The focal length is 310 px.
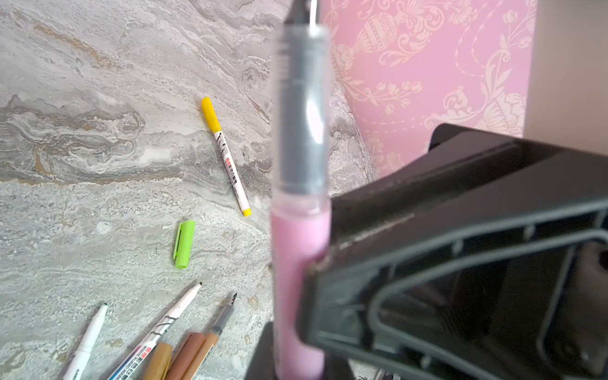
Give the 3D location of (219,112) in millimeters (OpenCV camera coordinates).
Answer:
(-110, -95, 395)

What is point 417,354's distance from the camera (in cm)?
7.2

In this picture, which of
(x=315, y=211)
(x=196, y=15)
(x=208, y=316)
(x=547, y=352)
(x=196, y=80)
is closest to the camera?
(x=315, y=211)

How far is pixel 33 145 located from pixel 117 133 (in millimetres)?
64

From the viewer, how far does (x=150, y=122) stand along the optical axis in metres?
0.317

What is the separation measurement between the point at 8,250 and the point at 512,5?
0.790 metres

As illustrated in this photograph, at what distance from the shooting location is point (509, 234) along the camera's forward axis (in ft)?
0.216

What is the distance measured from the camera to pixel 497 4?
58.4cm

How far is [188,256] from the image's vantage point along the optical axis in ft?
0.981

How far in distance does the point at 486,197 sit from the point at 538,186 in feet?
0.040

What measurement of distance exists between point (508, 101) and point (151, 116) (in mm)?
645

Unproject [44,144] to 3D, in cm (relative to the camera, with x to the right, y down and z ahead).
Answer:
(-20.4, -3.4, 24.2)

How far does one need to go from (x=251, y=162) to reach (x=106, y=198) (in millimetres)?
184

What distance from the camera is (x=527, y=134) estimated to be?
0.109m

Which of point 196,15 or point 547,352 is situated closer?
point 547,352

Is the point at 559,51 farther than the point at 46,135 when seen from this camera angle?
No

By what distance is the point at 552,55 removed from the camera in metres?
0.096

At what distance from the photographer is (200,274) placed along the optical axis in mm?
313

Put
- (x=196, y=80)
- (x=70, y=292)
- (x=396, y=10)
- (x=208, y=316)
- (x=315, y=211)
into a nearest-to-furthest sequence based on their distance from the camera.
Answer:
(x=315, y=211), (x=70, y=292), (x=208, y=316), (x=196, y=80), (x=396, y=10)

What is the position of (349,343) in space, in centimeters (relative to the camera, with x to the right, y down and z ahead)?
(0.9, 2.8, 6.5)

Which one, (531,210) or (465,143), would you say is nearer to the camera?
(531,210)

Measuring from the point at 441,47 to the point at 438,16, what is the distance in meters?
0.060

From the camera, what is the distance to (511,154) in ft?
0.302
